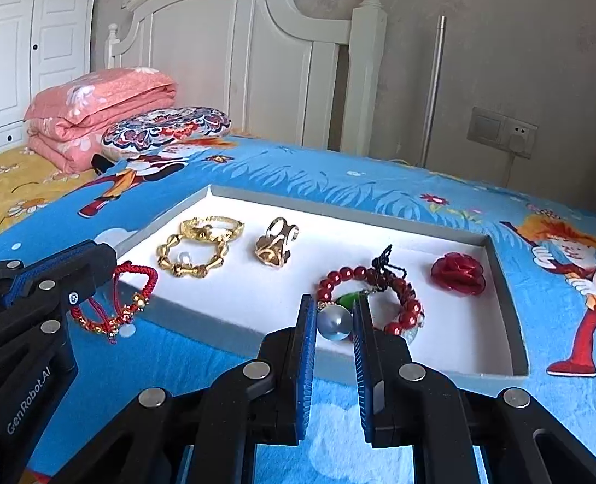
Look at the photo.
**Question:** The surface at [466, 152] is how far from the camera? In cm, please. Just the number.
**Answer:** 77.4

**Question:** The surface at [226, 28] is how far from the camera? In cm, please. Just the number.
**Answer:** 97.8

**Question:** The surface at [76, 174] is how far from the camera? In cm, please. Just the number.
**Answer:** 92.6

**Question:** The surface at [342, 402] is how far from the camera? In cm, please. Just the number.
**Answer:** 17.7

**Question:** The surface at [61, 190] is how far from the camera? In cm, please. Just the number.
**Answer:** 82.2

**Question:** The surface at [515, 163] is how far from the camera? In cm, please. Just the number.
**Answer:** 70.9

